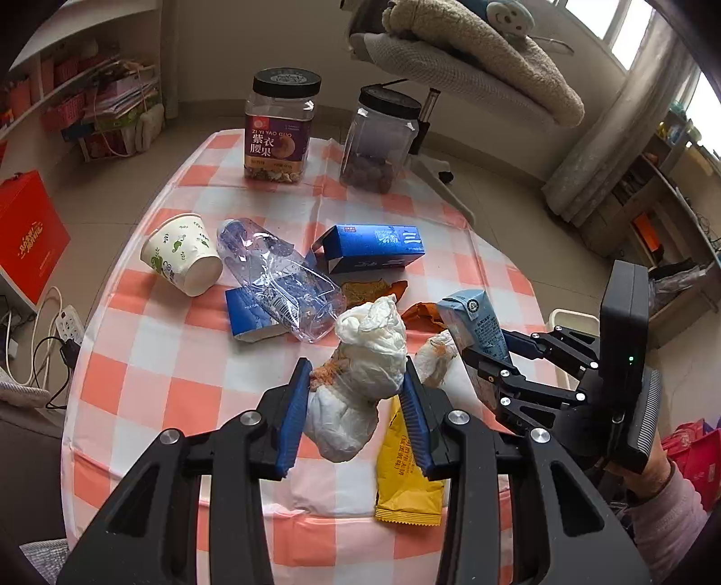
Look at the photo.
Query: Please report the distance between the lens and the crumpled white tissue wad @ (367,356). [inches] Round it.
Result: 4 inches
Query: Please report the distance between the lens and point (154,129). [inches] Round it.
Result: 30 inches
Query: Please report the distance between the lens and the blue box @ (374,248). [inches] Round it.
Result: 12 inches
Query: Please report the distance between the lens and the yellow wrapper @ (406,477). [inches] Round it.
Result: 9 inches
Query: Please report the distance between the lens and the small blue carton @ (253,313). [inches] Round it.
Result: 10 inches
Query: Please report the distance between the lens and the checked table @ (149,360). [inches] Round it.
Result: 9 inches
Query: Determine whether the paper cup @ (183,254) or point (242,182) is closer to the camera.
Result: the paper cup @ (183,254)
